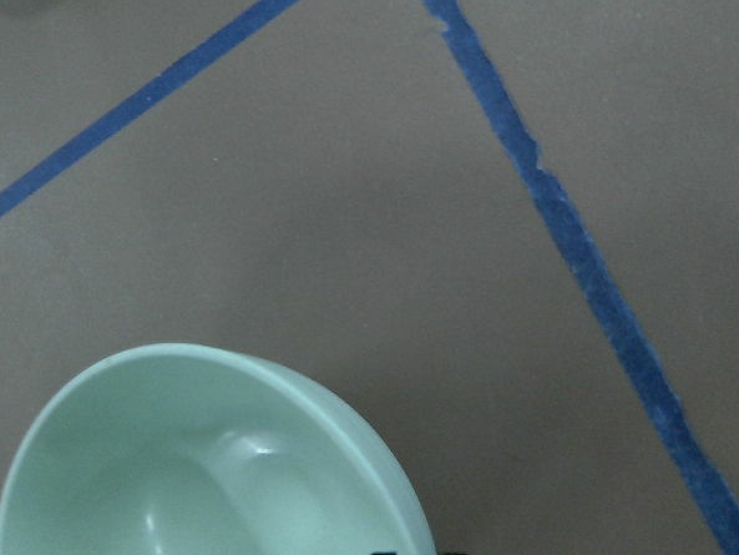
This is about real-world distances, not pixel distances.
pixel (150, 521) to pixel (353, 508) straight line = 72 mm
camera depth of pixel (150, 521) = 196 mm
pixel (353, 508) range from camera = 182 mm
pixel (602, 339) depth estimate = 171 mm
pixel (602, 69) depth = 174 mm
Euclidean distance pixel (602, 339) to pixel (459, 357) = 43 mm
pixel (682, 3) observed depth = 168 mm
estimated depth of pixel (687, 175) = 166 mm
